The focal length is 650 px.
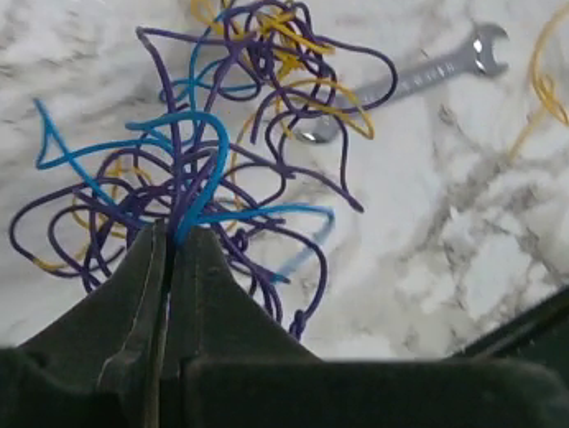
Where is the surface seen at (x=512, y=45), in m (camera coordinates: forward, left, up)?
(0.375, -0.128, 0.096)

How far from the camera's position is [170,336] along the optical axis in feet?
0.271

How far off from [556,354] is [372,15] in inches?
9.36

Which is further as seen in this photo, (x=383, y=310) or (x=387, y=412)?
(x=383, y=310)

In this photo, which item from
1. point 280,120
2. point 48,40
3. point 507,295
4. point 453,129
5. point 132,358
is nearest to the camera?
point 132,358

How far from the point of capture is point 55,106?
0.228m

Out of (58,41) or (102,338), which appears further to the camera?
(58,41)

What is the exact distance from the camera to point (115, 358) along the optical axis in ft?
0.241

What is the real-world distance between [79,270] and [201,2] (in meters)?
0.120

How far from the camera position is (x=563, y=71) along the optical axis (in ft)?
1.322

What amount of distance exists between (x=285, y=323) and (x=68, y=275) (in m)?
0.104

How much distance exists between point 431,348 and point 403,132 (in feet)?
0.372

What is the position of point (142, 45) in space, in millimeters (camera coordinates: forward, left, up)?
(246, 56, 67)

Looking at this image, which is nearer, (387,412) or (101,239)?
(387,412)

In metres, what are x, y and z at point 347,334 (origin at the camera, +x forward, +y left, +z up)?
(0.317, -0.029, -0.057)

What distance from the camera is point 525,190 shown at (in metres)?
0.388

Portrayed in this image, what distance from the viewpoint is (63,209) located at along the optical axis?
0.233 m

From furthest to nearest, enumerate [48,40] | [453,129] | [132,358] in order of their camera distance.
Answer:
[453,129]
[48,40]
[132,358]

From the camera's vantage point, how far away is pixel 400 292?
33.6 cm

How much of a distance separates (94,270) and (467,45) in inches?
9.14

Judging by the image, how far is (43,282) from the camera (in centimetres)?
23.1

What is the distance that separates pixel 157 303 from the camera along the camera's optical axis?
0.311 ft

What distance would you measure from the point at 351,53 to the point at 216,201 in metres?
0.103
